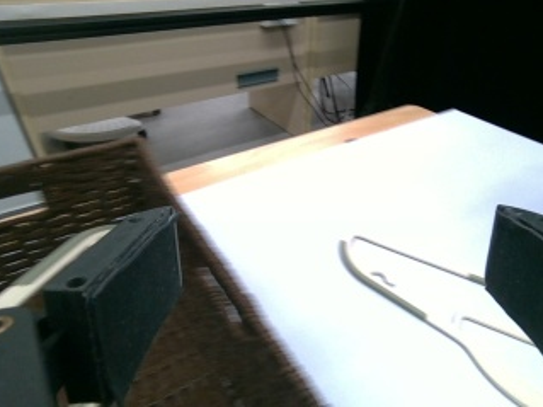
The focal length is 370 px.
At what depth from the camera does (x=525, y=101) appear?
1.092 m

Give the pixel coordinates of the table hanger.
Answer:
(394, 281)

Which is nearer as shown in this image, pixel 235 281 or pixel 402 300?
pixel 235 281

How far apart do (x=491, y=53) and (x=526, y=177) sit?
858 mm

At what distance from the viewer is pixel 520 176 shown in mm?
517

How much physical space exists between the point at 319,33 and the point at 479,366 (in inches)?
64.68

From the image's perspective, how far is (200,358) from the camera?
0.292m

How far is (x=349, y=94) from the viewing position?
2.048 metres

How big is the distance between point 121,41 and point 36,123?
0.396 metres

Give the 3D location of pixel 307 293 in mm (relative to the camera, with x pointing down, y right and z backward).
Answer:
(86, 35, -350)

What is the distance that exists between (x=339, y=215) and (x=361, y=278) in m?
0.106

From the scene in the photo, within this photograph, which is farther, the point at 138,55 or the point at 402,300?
the point at 138,55

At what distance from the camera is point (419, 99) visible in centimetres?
149.5

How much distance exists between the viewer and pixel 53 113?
1294 mm

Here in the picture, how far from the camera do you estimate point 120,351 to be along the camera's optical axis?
0.224 ft

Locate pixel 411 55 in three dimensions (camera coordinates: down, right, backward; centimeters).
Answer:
(-60.5, 57.2, -146.9)

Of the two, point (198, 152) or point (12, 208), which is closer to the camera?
point (12, 208)

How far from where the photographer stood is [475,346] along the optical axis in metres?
0.298
